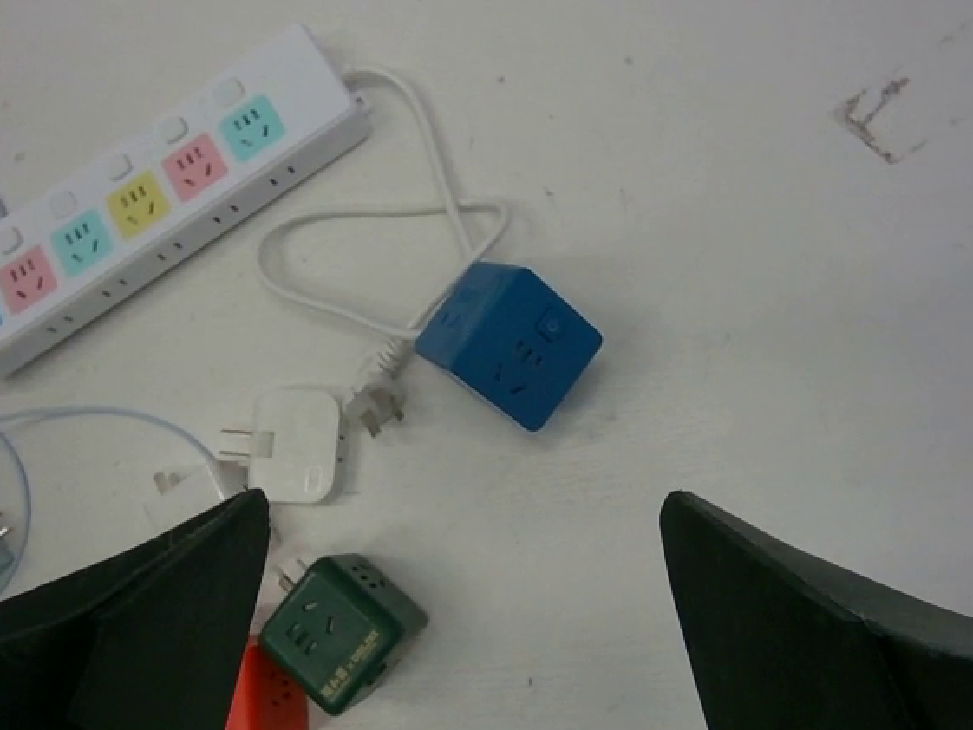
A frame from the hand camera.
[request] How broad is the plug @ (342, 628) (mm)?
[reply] 66 millimeters.
